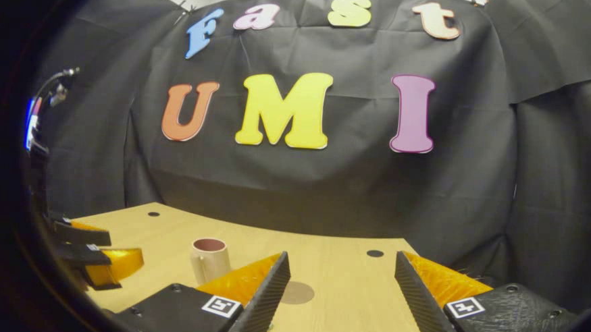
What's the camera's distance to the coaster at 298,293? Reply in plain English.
Looking through the camera, the coaster at 298,293 is about 398 millimetres away.
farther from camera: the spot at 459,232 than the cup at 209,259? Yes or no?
Yes.
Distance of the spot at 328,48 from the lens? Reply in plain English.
In this image, the depth of the spot at 328,48 is roughly 766 millimetres.
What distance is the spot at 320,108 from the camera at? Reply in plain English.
The estimated depth of the spot at 320,108 from the camera is 752 millimetres.
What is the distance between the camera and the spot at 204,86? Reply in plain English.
The z-distance from the camera to the spot at 204,86 is 907 millimetres.
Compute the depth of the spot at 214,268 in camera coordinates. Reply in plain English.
The depth at the spot at 214,268 is 381 millimetres.
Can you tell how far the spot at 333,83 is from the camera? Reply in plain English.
The camera is separated from the spot at 333,83 by 742 millimetres.
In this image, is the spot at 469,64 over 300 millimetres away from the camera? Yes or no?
Yes.
